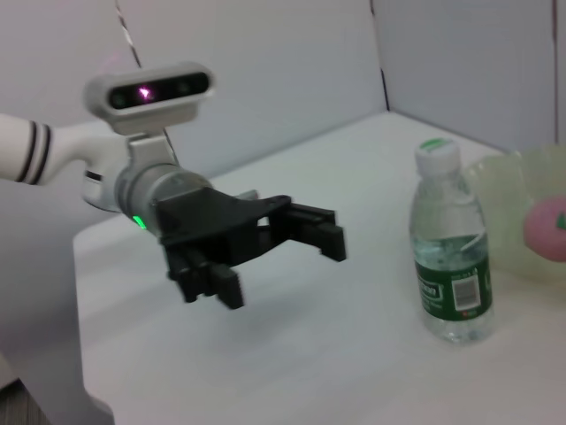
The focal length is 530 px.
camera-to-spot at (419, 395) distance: 429 mm
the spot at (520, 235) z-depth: 550 mm
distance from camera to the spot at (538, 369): 423 mm
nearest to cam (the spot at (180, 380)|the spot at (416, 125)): the spot at (180, 380)
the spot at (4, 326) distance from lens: 911 mm
